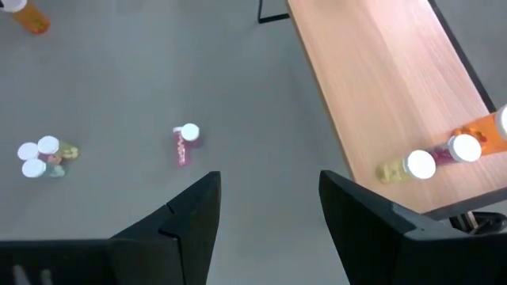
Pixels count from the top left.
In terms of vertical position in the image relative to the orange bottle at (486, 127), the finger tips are further down.
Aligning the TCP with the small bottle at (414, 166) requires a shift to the right.
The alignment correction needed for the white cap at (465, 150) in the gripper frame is 18.9 cm right and 3.5 cm down.
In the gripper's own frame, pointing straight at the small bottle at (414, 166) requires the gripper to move down.
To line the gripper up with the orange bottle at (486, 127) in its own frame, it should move 22.9 cm right and 2.2 cm down.
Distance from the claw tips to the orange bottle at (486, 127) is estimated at 27.6 cm.
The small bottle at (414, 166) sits 23.1 cm from the camera.
